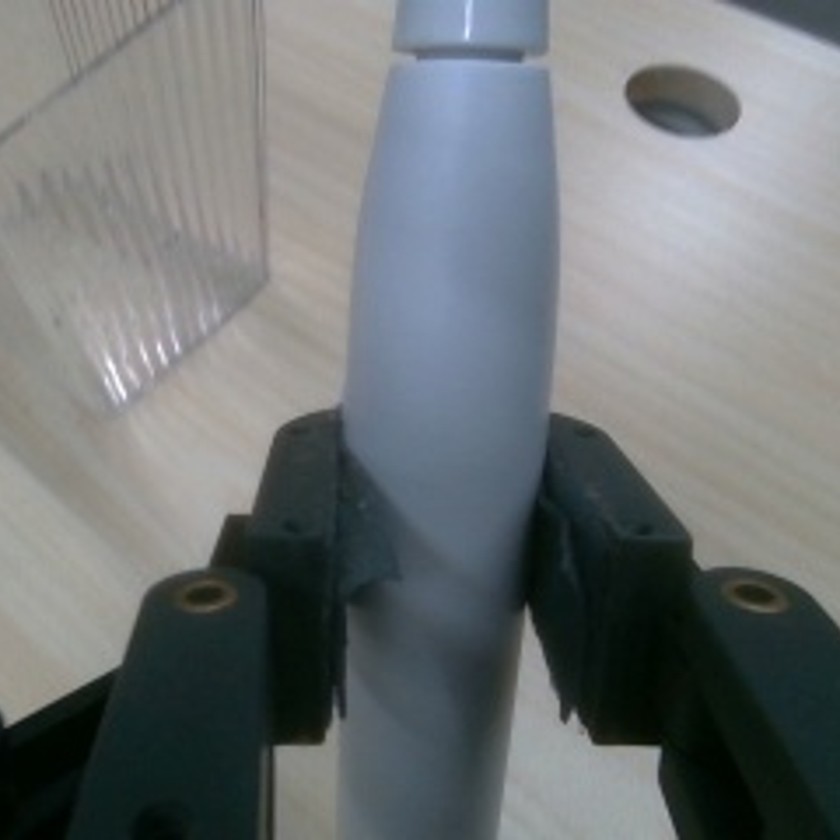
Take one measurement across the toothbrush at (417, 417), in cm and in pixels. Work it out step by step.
Real size ≈ 2.4 cm
Edge pixels: (340, 412), (546, 427)
Size in pixels = sqrt((546 - 340)^2 + (427 - 412)^2) = 207 px
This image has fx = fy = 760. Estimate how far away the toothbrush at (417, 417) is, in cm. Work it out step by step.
Distance = focal length * real size / size in pixels = 760 * 2.4 / 207 = 8.8 cm
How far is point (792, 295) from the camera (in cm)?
26.8
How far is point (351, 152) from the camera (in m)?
0.302
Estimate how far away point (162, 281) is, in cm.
21.7
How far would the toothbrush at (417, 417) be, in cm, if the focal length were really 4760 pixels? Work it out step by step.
Distance = focal length * real size / size in pixels = 4760 * 2.4 / 207 = 55.2 cm
